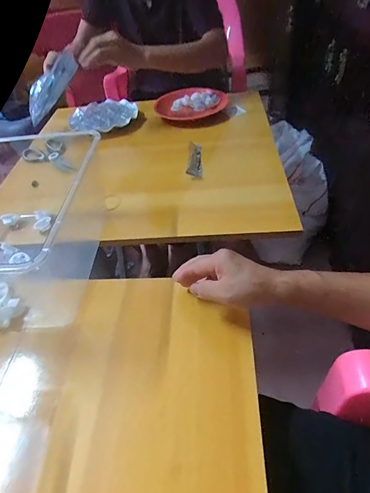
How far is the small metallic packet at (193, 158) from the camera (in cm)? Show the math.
Opposite edges: (197, 144), (193, 177)
Actual size across the view ≈ 7.1 cm
Size in pixels = √((197 − 193)² + (177 − 144)²) = 33 px
Focal length ≈ 330 px
Distance = focal length × actual size / size in pixels = 330 × 7.1 / 33 = 71.0 cm
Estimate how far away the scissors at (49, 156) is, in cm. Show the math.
Opposite edges: (21, 154), (75, 169)
Actual size across the view ≈ 12.8 cm
Size in pixels = √((75 − 21)² + (169 − 154)²) = 56 px
Distance = focal length × actual size / size in pixels = 330 × 12.8 / 56 = 75.4 cm
